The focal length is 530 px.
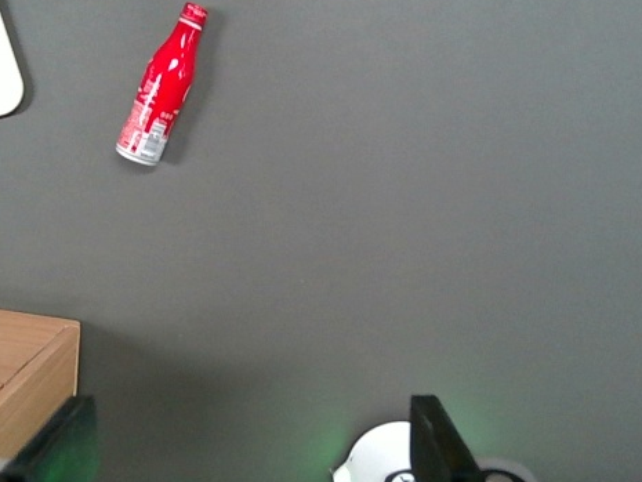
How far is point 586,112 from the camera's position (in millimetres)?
669

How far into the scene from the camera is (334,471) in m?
0.769

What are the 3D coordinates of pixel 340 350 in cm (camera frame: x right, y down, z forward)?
(2.5, 14.6, 72.3)

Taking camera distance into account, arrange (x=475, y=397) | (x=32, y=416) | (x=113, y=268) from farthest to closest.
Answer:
(x=475, y=397)
(x=113, y=268)
(x=32, y=416)

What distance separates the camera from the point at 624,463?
0.802m

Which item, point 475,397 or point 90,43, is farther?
point 475,397

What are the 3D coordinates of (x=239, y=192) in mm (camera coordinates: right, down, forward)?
(-102, -61, 658)

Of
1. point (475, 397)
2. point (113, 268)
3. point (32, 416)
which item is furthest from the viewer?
point (475, 397)

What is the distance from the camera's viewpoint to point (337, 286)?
0.700 meters

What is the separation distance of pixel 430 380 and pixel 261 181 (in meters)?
0.356

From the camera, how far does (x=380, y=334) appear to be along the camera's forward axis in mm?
722

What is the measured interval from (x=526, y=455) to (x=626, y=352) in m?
0.198

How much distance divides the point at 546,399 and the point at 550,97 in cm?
41.0

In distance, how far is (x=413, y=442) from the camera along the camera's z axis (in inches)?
5.45

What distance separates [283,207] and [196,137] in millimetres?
138

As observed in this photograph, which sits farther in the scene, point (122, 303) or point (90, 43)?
point (122, 303)

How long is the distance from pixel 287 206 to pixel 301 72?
164 millimetres

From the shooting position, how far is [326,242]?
0.683 metres

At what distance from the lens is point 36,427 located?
590 mm

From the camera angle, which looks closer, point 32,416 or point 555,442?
point 32,416

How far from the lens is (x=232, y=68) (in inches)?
24.41

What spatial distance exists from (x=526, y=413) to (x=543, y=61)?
472mm

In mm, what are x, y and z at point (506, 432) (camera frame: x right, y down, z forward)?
(259, 270, 775)
